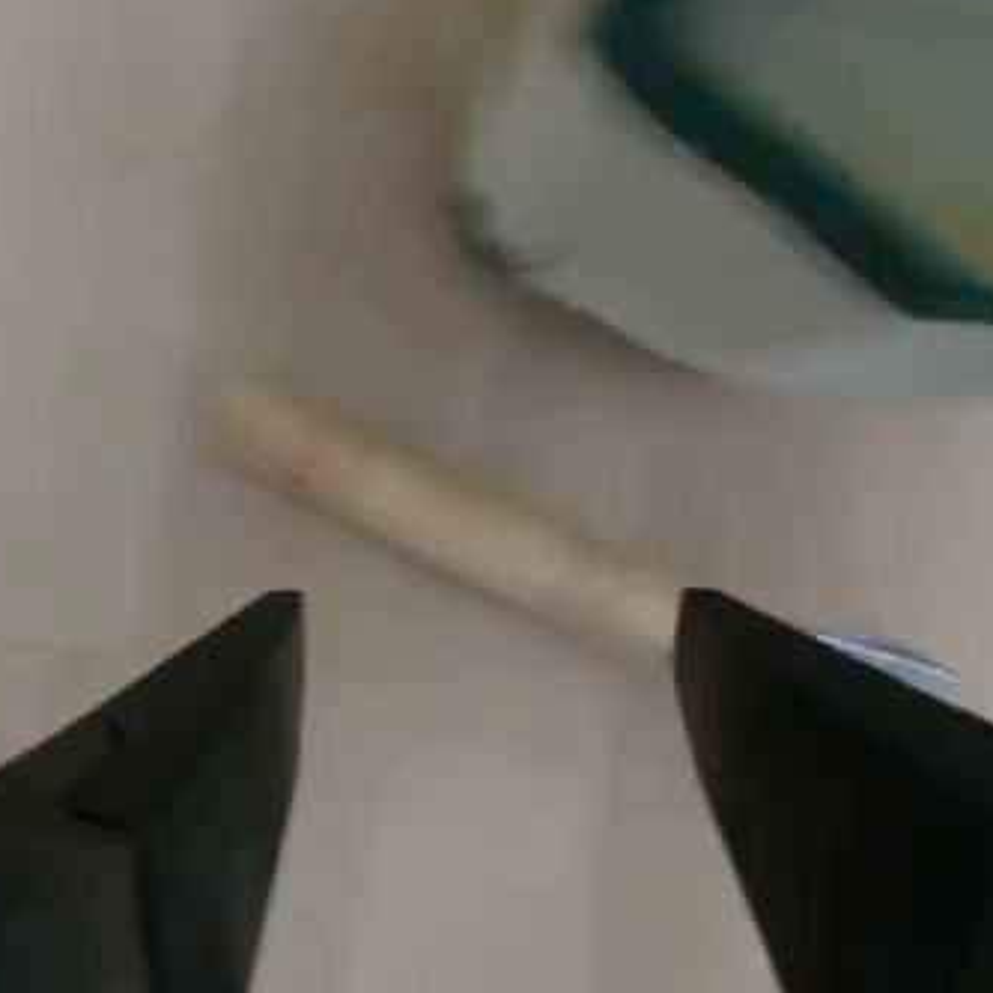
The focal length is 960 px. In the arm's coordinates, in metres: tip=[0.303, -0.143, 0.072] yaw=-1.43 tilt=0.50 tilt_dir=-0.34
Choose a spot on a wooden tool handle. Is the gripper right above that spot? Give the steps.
Wooden tool handle: pixel (463, 529)
Spot straight below the gripper: (354, 590)
Gap right in the picture ~ 0.019 m
Gap up in the picture ~ 0.011 m
Picture right, in the arm's axes = (cos(yaw), sin(yaw)) = (cos(-1.43), sin(-1.43)) = (0.140, -0.990)
Picture up, in the arm's axes = (-sin(yaw), cos(yaw)) = (0.990, 0.140)
Move = gap right * picture right + gap up * picture up = 0.019 * (0.140, -0.990) + 0.011 * (0.990, 0.140) = (0.014, -0.017) m
Target = tip + move = (0.303, -0.143) + (0.014, -0.017) = (0.317, -0.160) m
Length of the move = sqrt(0.014**2 + (-0.017)**2) = 0.022 m
Lined up (within 0.02 m)? 0.022 >= 0.02, so no
